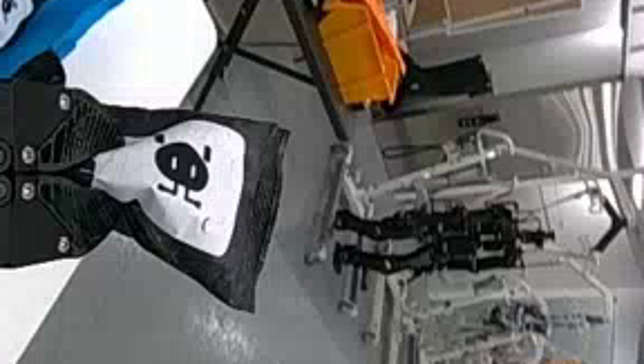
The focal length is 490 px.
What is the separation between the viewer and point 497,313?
386.4cm

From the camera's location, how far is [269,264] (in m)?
2.585

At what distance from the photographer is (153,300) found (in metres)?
1.733

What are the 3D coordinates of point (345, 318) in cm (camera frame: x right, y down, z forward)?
(15.9, 98.7, 356.8)

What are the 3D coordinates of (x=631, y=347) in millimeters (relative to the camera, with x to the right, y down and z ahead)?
(3986, 2145, 6716)

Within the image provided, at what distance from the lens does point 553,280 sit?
609.6cm

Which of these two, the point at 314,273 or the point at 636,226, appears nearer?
the point at 314,273

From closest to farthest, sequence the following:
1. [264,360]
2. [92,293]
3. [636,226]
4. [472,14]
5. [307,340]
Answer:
[92,293] < [264,360] < [307,340] < [472,14] < [636,226]

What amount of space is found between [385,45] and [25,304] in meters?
1.253

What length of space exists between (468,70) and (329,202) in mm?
2480

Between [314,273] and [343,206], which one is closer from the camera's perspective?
[314,273]

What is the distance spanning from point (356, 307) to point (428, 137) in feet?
8.241

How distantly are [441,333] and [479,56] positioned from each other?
2.841 meters

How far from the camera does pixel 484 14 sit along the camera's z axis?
3573 mm

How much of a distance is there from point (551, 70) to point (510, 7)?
162.0cm

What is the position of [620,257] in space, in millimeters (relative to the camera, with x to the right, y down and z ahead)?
(3543, 906, 6155)

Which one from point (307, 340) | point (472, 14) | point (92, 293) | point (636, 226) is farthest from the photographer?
point (636, 226)

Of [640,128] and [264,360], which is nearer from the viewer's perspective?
[264,360]

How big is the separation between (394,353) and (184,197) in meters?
4.421

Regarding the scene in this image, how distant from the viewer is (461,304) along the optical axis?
478.7 centimetres

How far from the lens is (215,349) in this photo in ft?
6.762

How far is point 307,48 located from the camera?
4.442 feet

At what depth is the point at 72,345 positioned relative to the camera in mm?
1388
